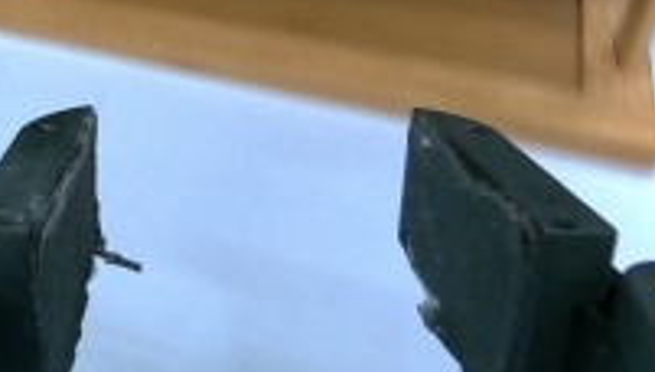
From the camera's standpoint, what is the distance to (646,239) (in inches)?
8.10

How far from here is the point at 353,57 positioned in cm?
23.9

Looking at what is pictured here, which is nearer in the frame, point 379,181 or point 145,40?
point 379,181

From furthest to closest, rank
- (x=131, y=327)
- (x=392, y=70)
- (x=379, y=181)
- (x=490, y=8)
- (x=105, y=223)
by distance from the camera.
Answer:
(x=490, y=8) → (x=392, y=70) → (x=379, y=181) → (x=105, y=223) → (x=131, y=327)

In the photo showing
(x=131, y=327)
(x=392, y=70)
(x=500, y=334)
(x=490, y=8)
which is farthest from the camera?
(x=490, y=8)

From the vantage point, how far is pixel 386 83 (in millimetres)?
230

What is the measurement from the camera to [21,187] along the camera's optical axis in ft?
0.241

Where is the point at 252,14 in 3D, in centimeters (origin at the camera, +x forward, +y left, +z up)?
(26.0, 2.8, 6.4)

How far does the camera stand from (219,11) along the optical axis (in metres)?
0.260

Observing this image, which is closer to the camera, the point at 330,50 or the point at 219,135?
the point at 219,135

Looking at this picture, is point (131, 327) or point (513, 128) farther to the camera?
point (513, 128)

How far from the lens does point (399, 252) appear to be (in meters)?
0.194

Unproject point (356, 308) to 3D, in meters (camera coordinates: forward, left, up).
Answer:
(0.180, -0.006, -0.029)

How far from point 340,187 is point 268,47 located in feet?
0.199

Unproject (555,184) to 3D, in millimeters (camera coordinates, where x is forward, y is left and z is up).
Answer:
(86, -25, 0)

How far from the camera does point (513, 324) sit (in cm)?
8.1

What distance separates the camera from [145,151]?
0.211 metres

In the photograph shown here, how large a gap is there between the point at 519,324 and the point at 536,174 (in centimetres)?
1.8

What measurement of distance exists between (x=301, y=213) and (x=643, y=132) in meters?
0.101

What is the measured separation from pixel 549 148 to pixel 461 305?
14.5 centimetres

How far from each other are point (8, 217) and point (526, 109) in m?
0.184

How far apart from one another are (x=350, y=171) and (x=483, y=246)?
0.129 meters

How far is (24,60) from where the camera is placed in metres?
0.237
